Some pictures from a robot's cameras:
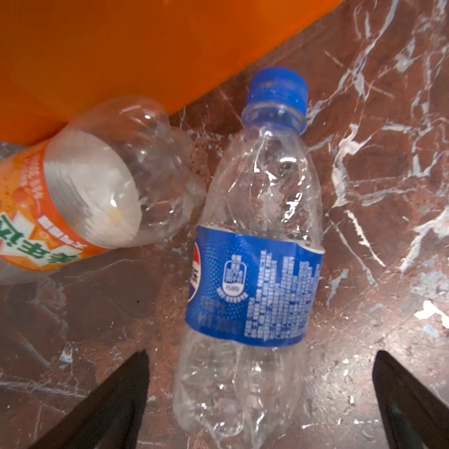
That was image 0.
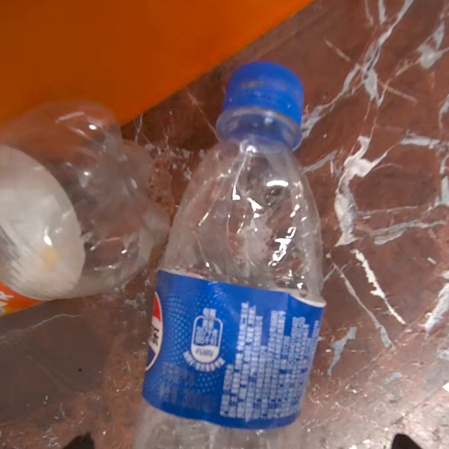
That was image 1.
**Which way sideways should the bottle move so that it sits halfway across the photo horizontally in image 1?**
Right

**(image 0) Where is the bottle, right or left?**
Left

